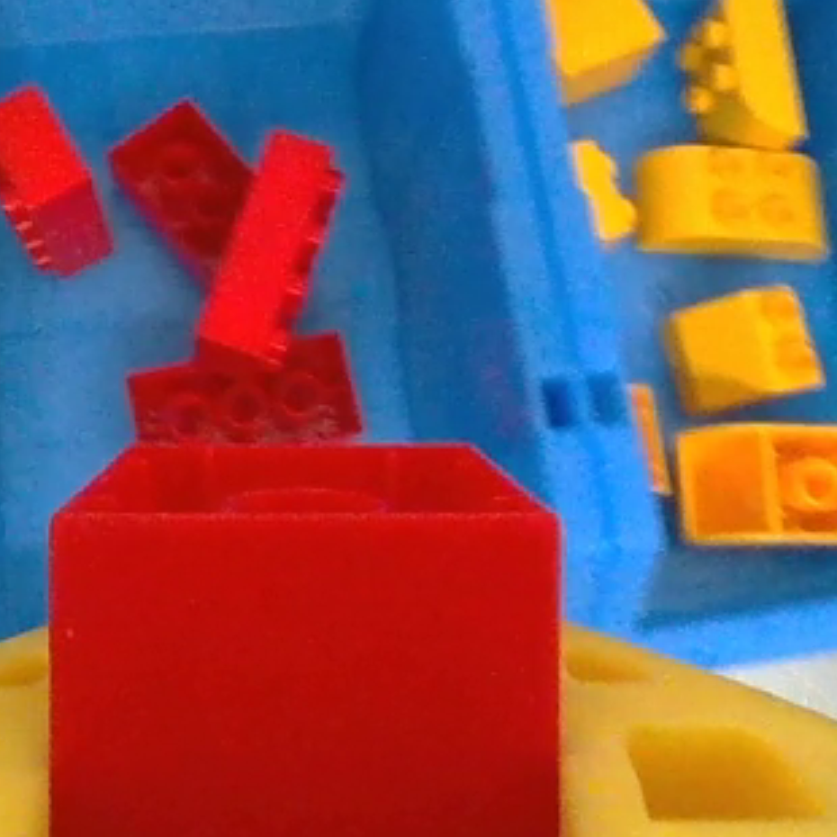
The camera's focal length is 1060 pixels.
How far is the blue bin seen at (498,168) from me, looking through this camera?
A: 24 cm
B: 11 cm
-> A
I'm wondering how far the blue bin seen at (498,168) is from the red brick seen at (303,668).
A: 10 cm
B: 19 cm
-> B
Please estimate the real-world length of the yellow-orange brick seen at (735,209), taking its longest visible dimension.
A: 6 cm
B: 3 cm
-> A
the yellow-orange brick seen at (735,209) how wide
A: 6 cm
B: 4 cm
-> B
what is distance of the red brick seen at (303,668) to the camera
A: 9 cm
B: 13 cm
C: 6 cm
-> C
